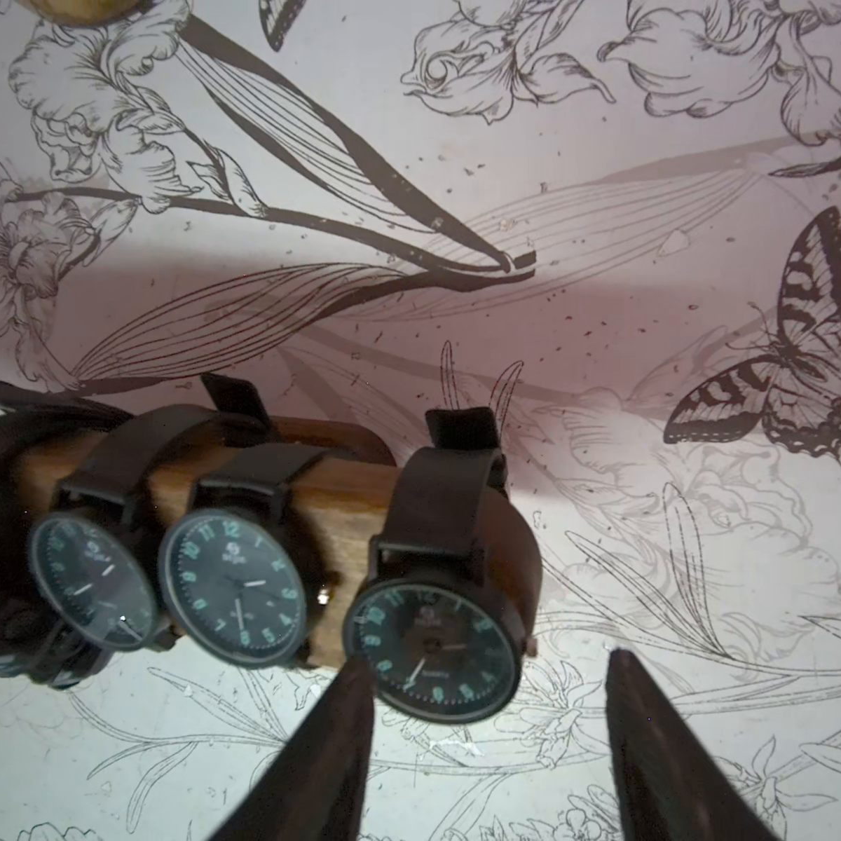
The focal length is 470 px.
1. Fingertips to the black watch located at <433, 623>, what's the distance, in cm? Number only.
1.6
